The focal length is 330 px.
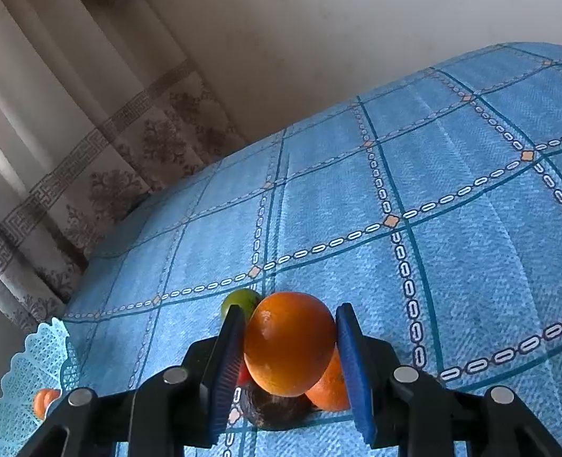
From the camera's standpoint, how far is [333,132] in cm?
40.2

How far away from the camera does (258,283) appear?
0.904ft

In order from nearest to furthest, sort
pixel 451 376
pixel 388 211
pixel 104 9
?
pixel 451 376, pixel 388 211, pixel 104 9

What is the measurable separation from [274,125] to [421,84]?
0.80 m

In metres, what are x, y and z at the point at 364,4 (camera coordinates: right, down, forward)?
(0.252, -0.696, 0.815)

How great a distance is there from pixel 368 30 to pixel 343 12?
9.8 cm

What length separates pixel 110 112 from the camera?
2.171 feet

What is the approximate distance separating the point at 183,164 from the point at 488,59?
0.72 m

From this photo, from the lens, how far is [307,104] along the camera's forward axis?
1067 millimetres

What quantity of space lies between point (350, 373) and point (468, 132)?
26.0 cm

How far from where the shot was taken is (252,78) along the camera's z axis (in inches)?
40.37

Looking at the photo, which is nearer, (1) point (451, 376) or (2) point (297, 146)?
(1) point (451, 376)

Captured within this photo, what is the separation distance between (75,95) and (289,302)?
0.69 metres

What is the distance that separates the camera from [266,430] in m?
0.16

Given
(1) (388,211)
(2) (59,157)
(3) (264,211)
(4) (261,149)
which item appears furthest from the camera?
(2) (59,157)

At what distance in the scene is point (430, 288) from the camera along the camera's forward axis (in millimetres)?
187

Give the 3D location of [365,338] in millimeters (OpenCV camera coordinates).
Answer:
(27, 35, 98)

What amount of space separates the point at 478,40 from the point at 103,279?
121.4cm

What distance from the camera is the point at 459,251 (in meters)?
0.19

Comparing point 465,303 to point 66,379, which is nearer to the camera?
point 465,303

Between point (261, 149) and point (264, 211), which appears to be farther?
point (261, 149)

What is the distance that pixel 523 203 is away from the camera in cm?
17.8

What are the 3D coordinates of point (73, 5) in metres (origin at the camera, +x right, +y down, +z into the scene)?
(-0.510, -0.540, 0.531)
